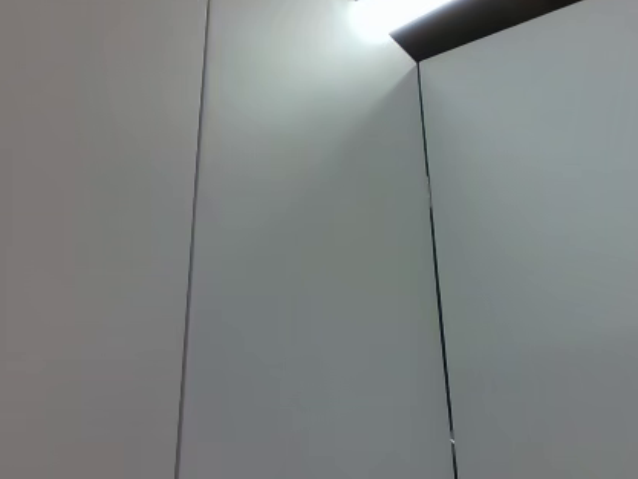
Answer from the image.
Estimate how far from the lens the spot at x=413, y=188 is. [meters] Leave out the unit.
1.015
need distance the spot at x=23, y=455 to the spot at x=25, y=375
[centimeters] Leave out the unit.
4.3
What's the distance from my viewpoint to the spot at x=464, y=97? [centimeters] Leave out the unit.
107.5
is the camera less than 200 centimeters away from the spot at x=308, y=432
Yes
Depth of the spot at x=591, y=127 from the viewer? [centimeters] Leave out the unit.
96.2
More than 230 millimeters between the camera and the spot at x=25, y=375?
Yes
